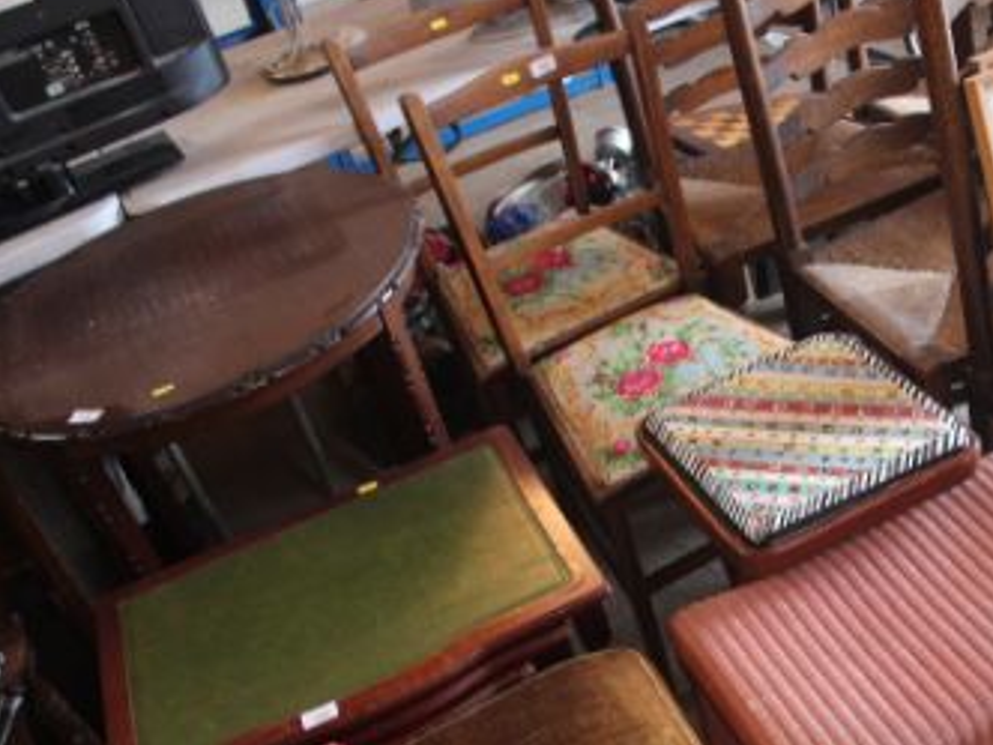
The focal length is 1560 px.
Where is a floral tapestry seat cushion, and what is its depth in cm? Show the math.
Position in the image: (641, 378)
Edge pixels: (560, 432), (737, 315)
Apparent span = √((737 - 560)² + (432 - 315)²) = 212 px
Actual span ≈ 27.7 cm
Depth = focal length · actual span / apparent span = 1560 · 27.7 / 212 = 203.8 cm
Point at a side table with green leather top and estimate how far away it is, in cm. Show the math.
Position in the image: (339, 626)
Edge pixels: (112, 734), (566, 525)
Apparent span = √((566 - 112)² + (734 - 525)²) = 500 px
Actual span ≈ 55.5 cm
Depth = focal length · actual span / apparent span = 1560 · 55.5 / 500 = 173.2 cm
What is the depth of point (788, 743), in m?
1.521
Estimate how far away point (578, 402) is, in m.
2.014
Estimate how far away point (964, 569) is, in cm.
164.5
